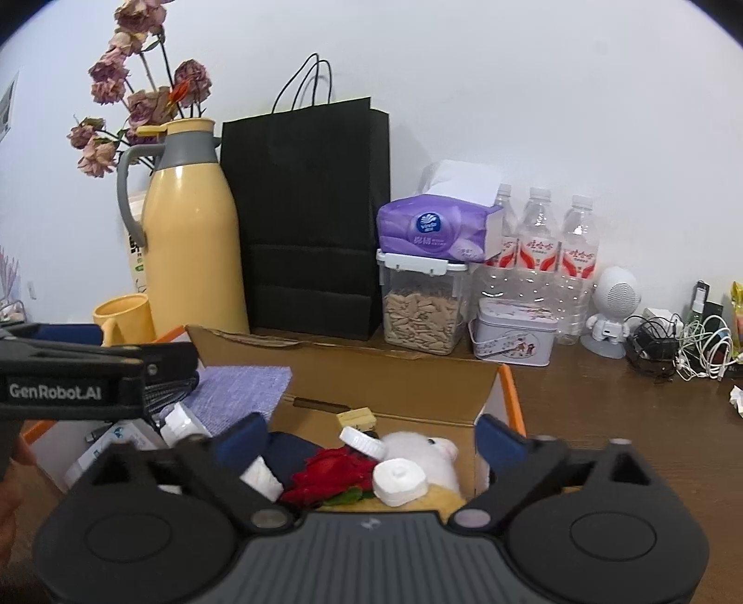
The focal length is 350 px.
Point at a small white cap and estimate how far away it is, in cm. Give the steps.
Position in the image: (361, 442)
Endpoints: (340, 433), (385, 453)
Size in pixels = √((385 - 340)² + (453 - 433)²) = 49 px
Real size ≈ 2.9 cm
Distance = focal length · real size / size in pixels = 350 · 2.9 / 49 = 20.7 cm
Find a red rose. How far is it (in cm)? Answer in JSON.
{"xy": [330, 474], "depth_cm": 17.3}
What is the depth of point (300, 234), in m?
0.459
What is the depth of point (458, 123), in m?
0.437
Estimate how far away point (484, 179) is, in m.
0.404
